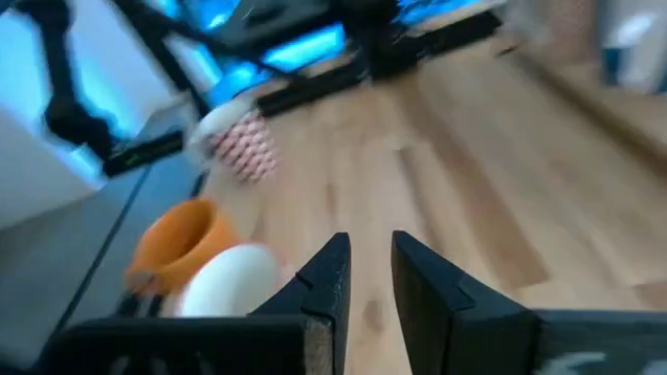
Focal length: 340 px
The distance between the camera and the spot at (x=93, y=203) comes out to 2.664 m.
Comparing the spot at (x=252, y=111) with the spot at (x=390, y=320), the nearer to the camera is the spot at (x=390, y=320).
Along the camera's viewing axis, the spot at (x=220, y=244) is 0.329 m out.
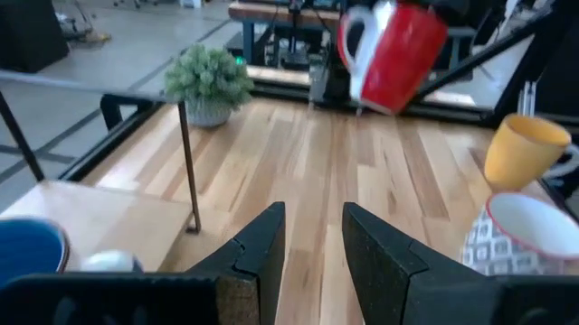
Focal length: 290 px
The distance between the camera and the spot at (x=48, y=116) comes out to 2.119 m.
Comparing the spot at (x=36, y=103) with the spot at (x=444, y=40), the nearer to the camera is the spot at (x=444, y=40).
Along the camera's viewing axis, the spot at (x=471, y=233) is 0.317 m out.
